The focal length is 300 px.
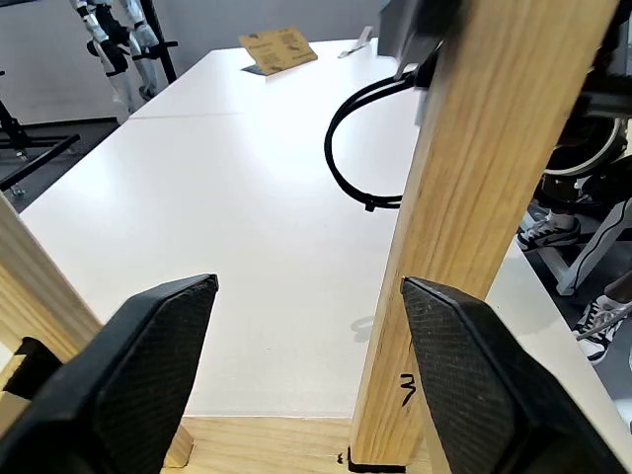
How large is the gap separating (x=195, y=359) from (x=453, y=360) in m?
0.068

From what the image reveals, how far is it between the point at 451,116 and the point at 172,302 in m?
0.092

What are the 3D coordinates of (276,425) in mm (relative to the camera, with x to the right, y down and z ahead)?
(-29, 120, 217)

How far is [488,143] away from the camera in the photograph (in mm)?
92

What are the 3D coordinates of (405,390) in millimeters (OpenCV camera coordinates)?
(45, 66, 151)

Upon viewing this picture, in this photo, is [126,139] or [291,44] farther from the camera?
[291,44]

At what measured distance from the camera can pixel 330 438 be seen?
0.681 ft

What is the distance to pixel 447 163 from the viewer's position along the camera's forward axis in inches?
3.77

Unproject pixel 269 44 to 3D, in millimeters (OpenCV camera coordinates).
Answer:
(-138, -633, 889)

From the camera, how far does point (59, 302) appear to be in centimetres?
12.9

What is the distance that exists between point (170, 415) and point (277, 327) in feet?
0.703

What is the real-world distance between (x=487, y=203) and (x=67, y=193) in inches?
23.49

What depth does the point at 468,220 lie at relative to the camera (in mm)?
105

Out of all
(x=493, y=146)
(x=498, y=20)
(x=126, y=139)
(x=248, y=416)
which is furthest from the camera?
(x=126, y=139)

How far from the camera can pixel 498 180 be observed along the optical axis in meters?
0.097

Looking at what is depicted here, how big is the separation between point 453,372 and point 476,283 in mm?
61

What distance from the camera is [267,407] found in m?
0.230

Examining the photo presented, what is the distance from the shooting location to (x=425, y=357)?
0.084 meters

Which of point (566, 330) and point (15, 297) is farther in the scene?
point (566, 330)

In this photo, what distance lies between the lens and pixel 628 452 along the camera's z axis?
0.191 meters

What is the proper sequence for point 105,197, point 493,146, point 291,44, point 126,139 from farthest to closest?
1. point 291,44
2. point 126,139
3. point 105,197
4. point 493,146

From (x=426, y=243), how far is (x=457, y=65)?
55 mm
